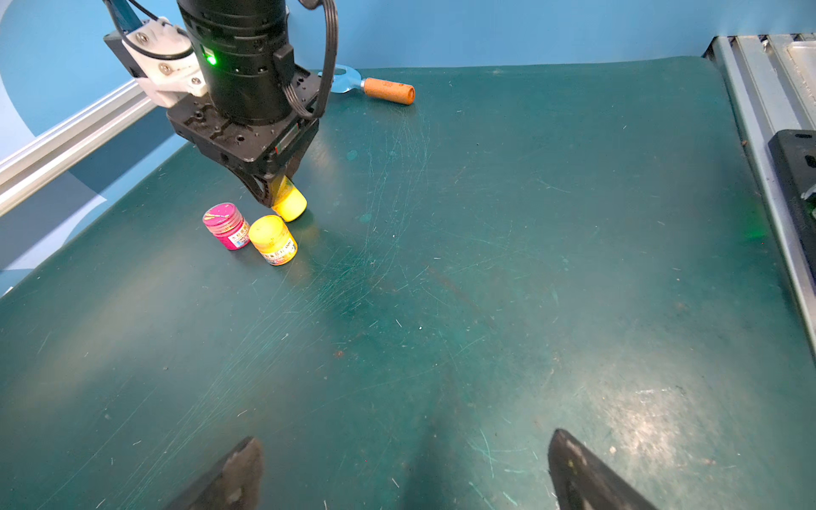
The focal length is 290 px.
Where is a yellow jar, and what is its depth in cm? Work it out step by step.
Pixel: (270, 236)
Endpoints: (258, 250), (288, 230)
Size in the image = sqrt((288 - 258)**2 + (250 - 230)**2) = 36 px
Real size ~ 3.1 cm
Distance from the camera = focal length * real size / size in the image = 290 * 3.1 / 36 = 25.0 cm
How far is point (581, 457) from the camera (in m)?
0.08
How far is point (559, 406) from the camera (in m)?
0.18
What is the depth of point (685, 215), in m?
0.24
